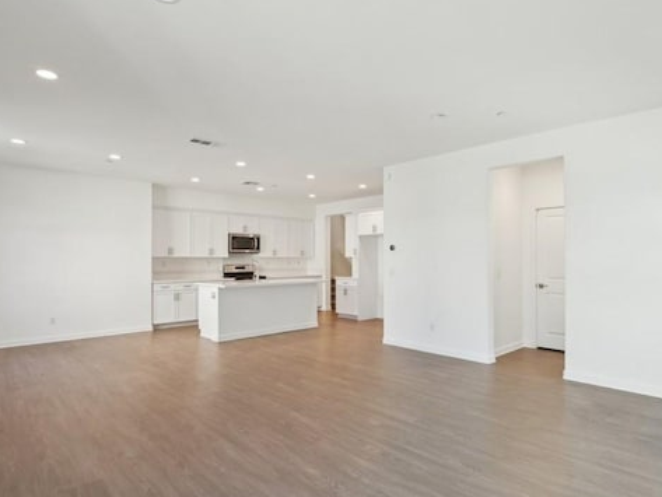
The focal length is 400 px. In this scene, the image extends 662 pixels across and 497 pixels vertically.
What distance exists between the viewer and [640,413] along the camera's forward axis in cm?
324

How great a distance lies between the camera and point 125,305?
730cm

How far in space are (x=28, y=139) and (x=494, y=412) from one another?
5944mm

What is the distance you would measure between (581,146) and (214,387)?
4668 millimetres

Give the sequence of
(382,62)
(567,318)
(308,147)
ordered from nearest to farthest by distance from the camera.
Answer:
(382,62) → (567,318) → (308,147)

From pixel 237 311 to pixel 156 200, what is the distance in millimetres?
3043

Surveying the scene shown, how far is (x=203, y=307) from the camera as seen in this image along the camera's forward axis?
6.99 meters

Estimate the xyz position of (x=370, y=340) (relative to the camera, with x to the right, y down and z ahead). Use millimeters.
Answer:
(659, 1539, 6497)

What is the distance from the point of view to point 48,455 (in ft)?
8.97

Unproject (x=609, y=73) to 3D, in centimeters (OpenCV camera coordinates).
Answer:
(217, -135, 307)

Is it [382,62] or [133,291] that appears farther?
[133,291]

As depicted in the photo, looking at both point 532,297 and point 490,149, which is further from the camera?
point 532,297

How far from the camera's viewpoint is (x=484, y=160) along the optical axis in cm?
505

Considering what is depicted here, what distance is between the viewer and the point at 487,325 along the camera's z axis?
4.97 m

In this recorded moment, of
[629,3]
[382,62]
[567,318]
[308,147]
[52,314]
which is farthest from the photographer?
[52,314]

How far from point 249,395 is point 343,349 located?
2230 millimetres

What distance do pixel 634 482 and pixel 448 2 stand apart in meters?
3.00

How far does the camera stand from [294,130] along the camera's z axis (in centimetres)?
456

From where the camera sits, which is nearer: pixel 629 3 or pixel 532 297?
pixel 629 3

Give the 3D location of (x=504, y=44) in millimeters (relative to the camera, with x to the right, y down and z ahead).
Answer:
(1168, -1363, 2689)

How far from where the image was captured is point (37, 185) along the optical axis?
6.57 metres

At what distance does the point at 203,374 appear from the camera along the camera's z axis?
462 cm

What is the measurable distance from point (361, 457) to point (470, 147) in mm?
4076
